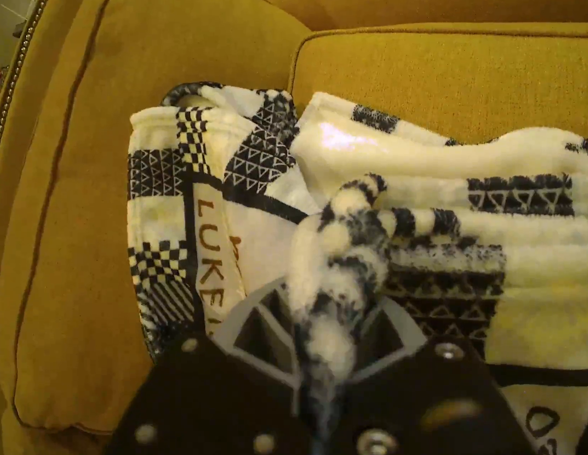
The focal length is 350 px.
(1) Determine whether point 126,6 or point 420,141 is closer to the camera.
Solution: Point 420,141
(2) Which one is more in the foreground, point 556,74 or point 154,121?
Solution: Point 556,74
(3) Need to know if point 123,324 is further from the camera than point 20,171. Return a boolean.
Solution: False
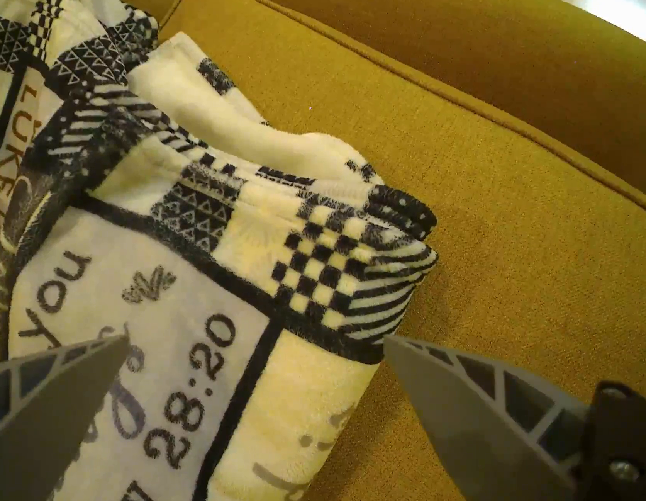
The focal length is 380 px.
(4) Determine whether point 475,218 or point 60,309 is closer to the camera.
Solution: Point 60,309
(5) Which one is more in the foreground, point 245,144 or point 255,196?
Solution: Point 255,196
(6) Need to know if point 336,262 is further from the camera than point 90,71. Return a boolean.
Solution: False
